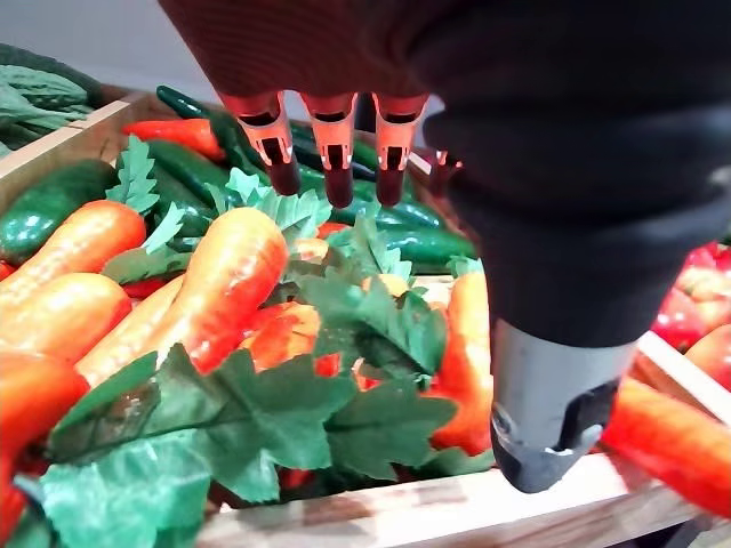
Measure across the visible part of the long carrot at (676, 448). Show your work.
Actual size ≈ 3.0 cm
Endpoints: (659, 477), (699, 412)
Size in pixels = sqrt((699 - 659)^2 + (477 - 412)^2) = 76 px
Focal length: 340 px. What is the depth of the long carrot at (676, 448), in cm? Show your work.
Depth = focal length * actual size / size in pixels = 340 * 3.0 / 76 = 13.4 cm
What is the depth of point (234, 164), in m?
0.414
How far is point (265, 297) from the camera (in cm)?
19.3
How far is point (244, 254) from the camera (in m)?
0.185
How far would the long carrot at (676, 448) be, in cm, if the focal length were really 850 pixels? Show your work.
Depth = focal length * actual size / size in pixels = 850 * 3.0 / 76 = 33.6 cm
